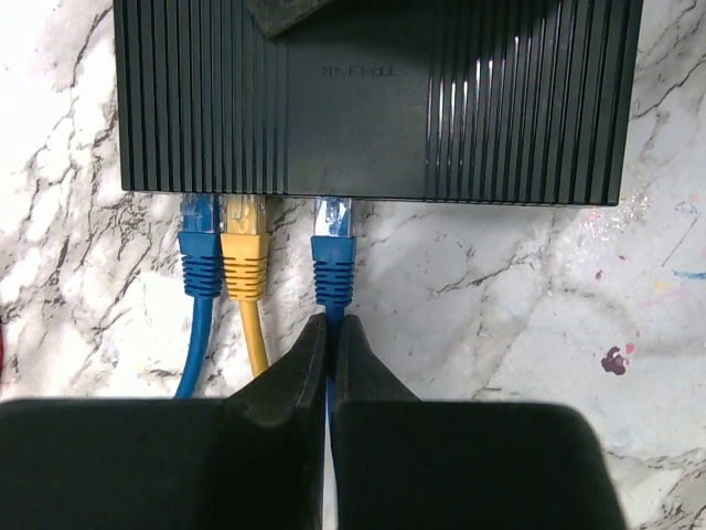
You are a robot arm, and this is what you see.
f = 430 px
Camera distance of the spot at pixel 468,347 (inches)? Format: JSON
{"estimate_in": 5.9}

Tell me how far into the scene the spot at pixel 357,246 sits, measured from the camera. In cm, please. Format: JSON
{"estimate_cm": 14.9}

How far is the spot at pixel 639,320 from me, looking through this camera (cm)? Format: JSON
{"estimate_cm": 14.1}

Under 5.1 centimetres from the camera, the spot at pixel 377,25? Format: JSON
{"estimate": false}

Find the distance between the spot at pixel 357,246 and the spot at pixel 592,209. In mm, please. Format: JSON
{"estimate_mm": 77}

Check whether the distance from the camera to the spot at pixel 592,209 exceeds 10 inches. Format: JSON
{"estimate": false}

